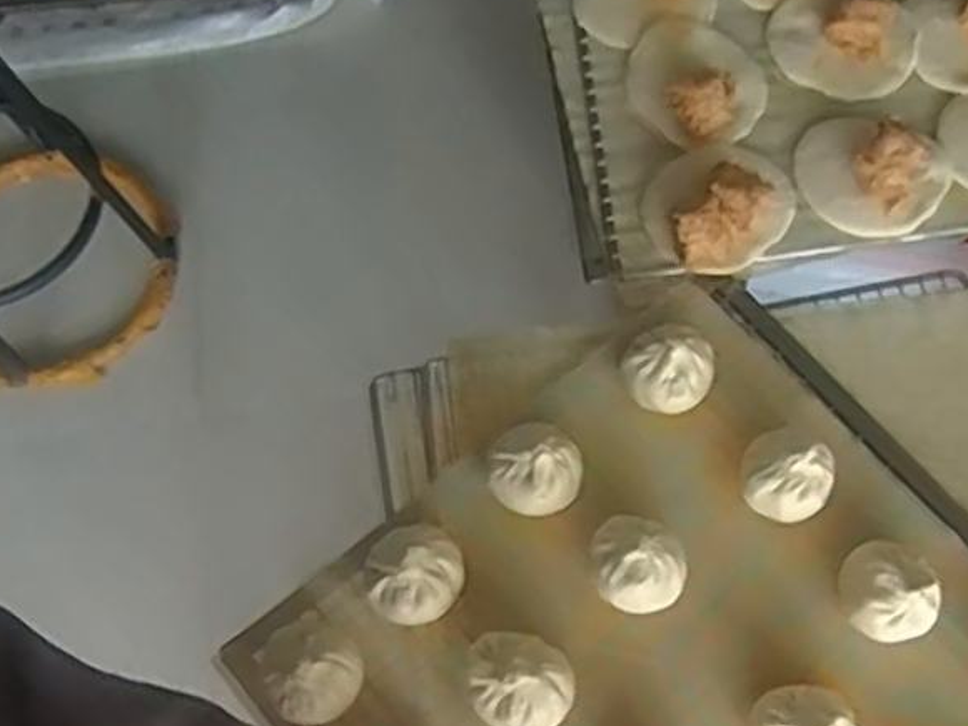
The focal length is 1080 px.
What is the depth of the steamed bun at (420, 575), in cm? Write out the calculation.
Edge pixels: (414, 524), (414, 627)
Actual size: about 6.0 cm
Size in the image = 627 - 524 = 103 px
Distance from the camera = focal length * actual size / size in the image = 1080 * 6.0 / 103 = 62.9 cm
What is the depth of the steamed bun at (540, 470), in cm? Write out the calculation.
Edge pixels: (485, 467), (583, 467)
Actual size: about 5.8 cm
Size in the image = 583 - 485 = 98 px
Distance from the camera = focal length * actual size / size in the image = 1080 * 5.8 / 98 = 63.9 cm
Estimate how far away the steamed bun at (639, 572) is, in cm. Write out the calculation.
Edge pixels: (639, 518), (639, 616)
Actual size: about 5.6 cm
Size in the image = 616 - 518 = 98 px
Distance from the camera = focal length * actual size / size in the image = 1080 * 5.6 / 98 = 61.7 cm
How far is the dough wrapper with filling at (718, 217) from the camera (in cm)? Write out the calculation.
Edge pixels: (640, 209), (796, 209)
Actual size: about 9.9 cm
Size in the image = 796 - 640 = 156 px
Distance from the camera = focal length * actual size / size in the image = 1080 * 9.9 / 156 = 68.5 cm
